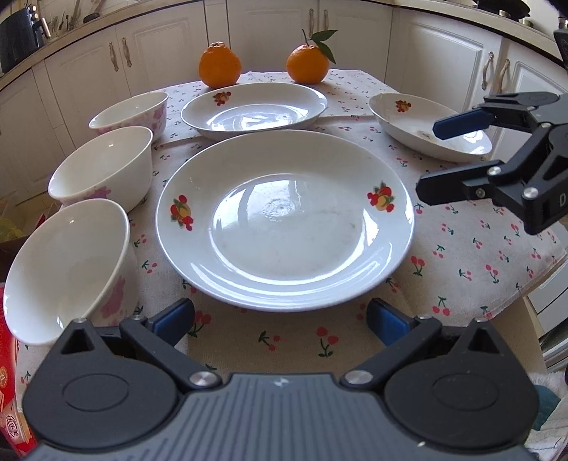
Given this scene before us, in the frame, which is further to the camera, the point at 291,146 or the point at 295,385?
the point at 291,146

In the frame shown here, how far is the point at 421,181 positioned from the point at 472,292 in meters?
0.099

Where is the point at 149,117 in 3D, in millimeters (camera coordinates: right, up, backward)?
(-151, 138, -253)

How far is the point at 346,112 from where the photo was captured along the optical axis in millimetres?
351

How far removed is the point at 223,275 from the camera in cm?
15.7

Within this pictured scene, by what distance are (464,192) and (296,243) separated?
0.373ft

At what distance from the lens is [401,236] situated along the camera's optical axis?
0.514ft

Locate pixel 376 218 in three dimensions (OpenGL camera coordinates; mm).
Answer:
(71, 15, -191)

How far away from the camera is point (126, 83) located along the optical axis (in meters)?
0.837

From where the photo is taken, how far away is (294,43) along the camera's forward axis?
90.6 cm

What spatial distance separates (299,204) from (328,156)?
58 mm

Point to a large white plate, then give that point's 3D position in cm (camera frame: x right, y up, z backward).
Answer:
[284,220], at (0.2, 1.4, -19.8)

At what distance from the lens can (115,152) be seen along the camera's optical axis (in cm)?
22.7

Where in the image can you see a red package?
(7, 355)

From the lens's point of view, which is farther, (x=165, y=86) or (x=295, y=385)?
(x=165, y=86)

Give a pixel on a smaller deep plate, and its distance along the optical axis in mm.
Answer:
(426,124), 340 mm

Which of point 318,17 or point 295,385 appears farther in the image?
point 318,17

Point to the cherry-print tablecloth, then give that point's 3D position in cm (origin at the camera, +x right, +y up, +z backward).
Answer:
[462,248], at (14.9, -0.9, -18.3)

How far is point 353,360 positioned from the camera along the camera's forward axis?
0.438 feet

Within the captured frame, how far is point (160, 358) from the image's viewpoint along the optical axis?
0.216 feet

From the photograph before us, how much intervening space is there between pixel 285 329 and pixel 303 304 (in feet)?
0.104
